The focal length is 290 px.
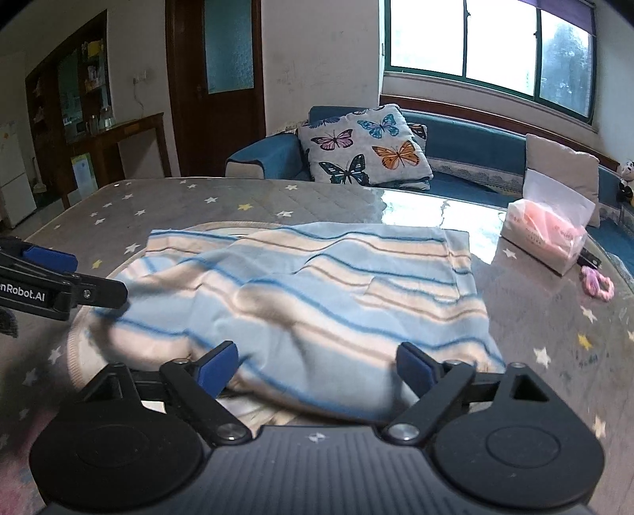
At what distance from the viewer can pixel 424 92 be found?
6.215 feet

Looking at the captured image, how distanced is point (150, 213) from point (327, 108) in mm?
1556

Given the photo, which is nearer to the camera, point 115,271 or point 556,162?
point 115,271

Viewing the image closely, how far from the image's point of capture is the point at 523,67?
5.182ft

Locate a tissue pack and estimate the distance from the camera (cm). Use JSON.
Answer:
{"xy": [547, 234], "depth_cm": 31.1}

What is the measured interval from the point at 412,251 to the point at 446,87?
2288mm

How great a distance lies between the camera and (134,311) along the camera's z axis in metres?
0.187

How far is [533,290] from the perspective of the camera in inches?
11.13

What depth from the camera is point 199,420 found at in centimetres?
6.1

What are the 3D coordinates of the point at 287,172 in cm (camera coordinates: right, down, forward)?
(-14.7, -52.0, 144.0)

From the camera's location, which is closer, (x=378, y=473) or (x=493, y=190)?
(x=378, y=473)

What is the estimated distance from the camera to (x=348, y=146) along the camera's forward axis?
138.1 centimetres

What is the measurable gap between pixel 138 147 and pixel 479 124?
9.306ft

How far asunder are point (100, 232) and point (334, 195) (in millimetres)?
427

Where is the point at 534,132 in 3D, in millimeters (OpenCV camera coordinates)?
(1626, -1067, 1559)

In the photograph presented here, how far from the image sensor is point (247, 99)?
196.9cm

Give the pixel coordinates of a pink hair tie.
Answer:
(596, 282)

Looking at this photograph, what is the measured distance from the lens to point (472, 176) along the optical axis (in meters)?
1.546

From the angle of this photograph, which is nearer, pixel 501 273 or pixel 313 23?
pixel 501 273
